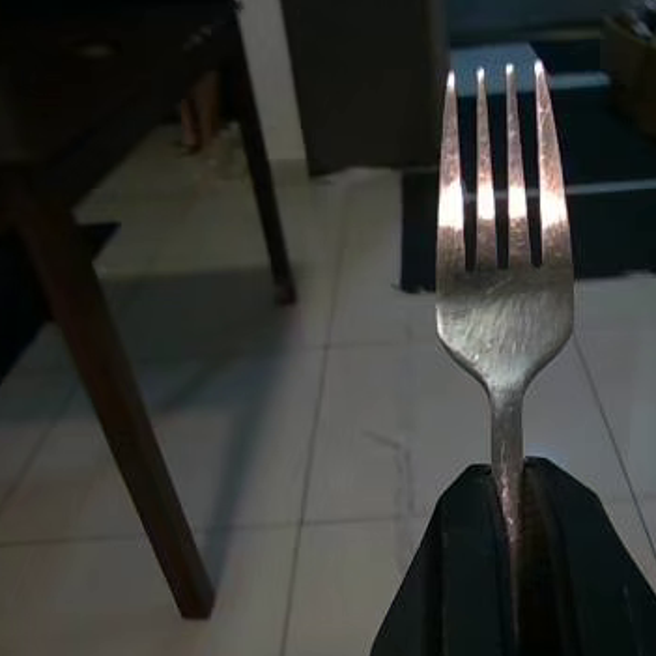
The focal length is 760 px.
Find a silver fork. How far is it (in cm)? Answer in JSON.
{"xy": [505, 318], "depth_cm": 12.0}
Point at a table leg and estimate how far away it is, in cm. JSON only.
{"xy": [60, 256], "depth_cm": 77.1}
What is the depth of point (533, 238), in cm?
12.2
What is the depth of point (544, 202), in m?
0.13
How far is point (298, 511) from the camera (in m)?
1.24
